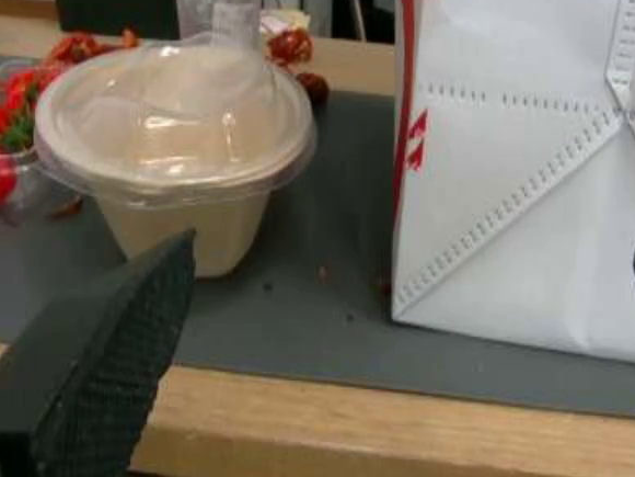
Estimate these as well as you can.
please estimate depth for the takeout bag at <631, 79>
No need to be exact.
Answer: 22 cm
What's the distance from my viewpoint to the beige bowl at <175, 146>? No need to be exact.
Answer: 29 cm
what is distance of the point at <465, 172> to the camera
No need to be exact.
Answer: 25 cm
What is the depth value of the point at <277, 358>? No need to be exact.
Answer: 27 cm
